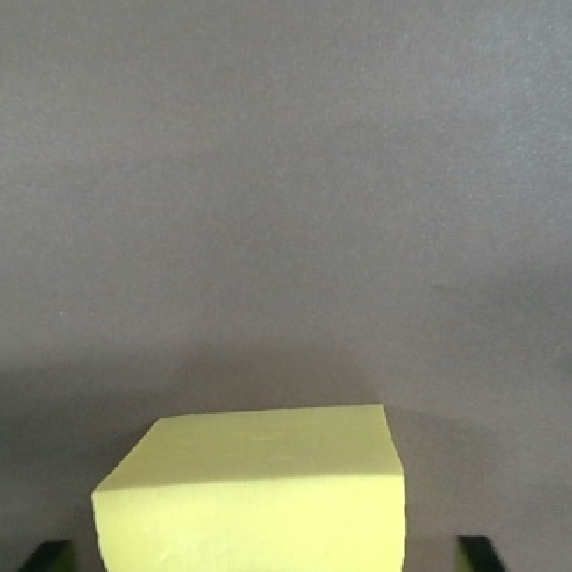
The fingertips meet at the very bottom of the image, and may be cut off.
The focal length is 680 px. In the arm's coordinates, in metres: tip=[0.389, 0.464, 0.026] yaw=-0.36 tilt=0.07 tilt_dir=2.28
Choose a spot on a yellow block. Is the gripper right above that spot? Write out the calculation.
Yellow block: at (250, 527)
Spot straight below the gripper: (266, 553)
Error right in the image: about 0.001 m
Error up in the image: about 0.020 m
Image right, in the arm's axes = (cos(yaw), sin(yaw)) = (cos(-0.36), sin(-0.36)) = (0.936, -0.352)
Image up, in the arm's axes = (-sin(yaw), cos(yaw)) = (0.352, 0.936)
Move = error right * image right + error up * image up = 0.001 * (0.936, -0.352) + 0.020 * (0.352, 0.936) = (0.008, 0.018) m
Goal = tip + move = (0.389, 0.464) + (0.008, 0.018) = (0.397, 0.482) m
Length of the move = sqrt(0.008^2 + 0.018^2) = 0.01970 m
Lined up (within 0.02 m)? 0.01970 < 0.02, so yes
